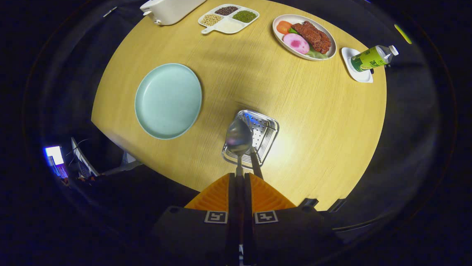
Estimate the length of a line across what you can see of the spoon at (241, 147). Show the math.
True span ≈ 2.9 cm
Opposite edges: (227, 146), (249, 148)
Span in the image = √((249 - 227)² + (148 - 146)²) = 22 px
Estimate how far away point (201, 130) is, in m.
0.31
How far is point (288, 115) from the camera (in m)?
0.30
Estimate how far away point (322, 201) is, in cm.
29.3
